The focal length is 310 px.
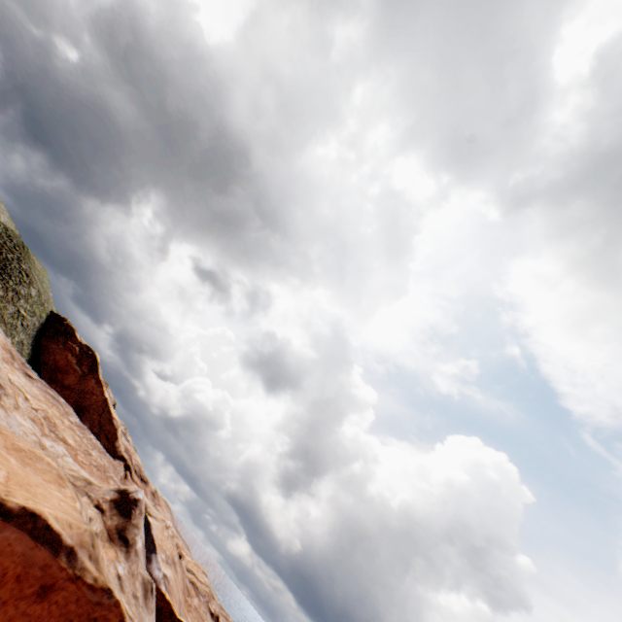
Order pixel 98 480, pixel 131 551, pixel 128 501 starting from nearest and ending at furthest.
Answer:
1. pixel 131 551
2. pixel 128 501
3. pixel 98 480

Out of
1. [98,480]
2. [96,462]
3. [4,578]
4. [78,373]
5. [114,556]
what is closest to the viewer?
[4,578]

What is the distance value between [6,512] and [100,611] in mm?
4297

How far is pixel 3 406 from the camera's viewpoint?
15984 millimetres

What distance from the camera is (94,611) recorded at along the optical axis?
909 centimetres

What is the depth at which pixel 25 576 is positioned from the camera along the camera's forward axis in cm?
795

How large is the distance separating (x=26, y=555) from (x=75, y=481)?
18668 mm

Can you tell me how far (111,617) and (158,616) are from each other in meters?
23.1

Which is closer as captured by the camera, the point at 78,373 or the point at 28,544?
the point at 28,544

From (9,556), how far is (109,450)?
49.3m

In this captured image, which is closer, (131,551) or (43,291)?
(131,551)

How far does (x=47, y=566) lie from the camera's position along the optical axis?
27.2ft

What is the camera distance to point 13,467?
10219mm

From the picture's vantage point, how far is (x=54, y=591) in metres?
8.39

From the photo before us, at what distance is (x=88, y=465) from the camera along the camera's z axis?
92.9 ft

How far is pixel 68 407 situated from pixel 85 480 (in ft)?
48.4

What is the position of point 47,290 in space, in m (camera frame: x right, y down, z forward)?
(-44.01, -3.49, 51.88)

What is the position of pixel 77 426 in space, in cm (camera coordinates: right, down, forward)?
(-2452, 1208, 3262)

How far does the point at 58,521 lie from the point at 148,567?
25.0 m

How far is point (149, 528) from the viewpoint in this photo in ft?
98.6

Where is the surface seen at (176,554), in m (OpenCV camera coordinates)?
(-14.07, 25.44, 32.50)

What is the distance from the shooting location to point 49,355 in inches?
1801
